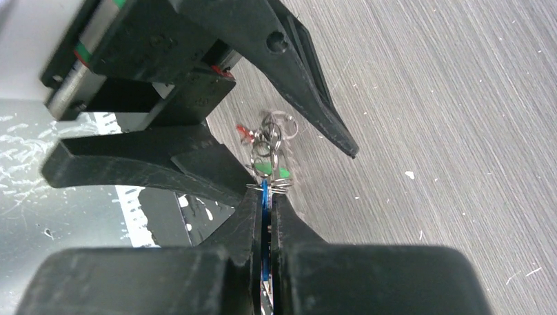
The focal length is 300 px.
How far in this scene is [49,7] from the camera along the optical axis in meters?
0.094

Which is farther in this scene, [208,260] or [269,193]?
[269,193]

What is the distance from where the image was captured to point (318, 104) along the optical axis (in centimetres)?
13.9

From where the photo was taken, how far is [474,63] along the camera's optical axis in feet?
1.104

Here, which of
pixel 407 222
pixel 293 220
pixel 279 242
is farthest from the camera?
pixel 407 222

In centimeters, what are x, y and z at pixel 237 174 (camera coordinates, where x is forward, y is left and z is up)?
(18.2, 2.5, -1.0)

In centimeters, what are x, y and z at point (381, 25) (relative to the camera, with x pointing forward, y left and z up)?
(35.0, -12.0, 15.4)

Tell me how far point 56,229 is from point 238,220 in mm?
357

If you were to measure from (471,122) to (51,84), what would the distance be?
1.211 feet

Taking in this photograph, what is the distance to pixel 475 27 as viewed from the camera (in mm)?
341

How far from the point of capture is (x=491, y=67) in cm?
33.4

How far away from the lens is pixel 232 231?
3.60 inches

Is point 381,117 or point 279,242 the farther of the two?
point 381,117

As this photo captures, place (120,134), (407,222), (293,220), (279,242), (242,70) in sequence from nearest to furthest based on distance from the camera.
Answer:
(279,242)
(293,220)
(120,134)
(407,222)
(242,70)

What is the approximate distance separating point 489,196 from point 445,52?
0.545ft

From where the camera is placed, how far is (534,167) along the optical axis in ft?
1.040

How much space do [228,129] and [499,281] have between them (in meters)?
0.331

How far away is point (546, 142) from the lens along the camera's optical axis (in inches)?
12.56

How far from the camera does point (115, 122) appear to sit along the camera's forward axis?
0.354 meters

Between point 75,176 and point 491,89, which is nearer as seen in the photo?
point 75,176

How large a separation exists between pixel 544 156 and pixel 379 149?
0.563 ft

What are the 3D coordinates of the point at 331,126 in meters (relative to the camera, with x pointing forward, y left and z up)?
(0.148, -0.026, 0.015)

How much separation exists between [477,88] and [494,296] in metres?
0.221
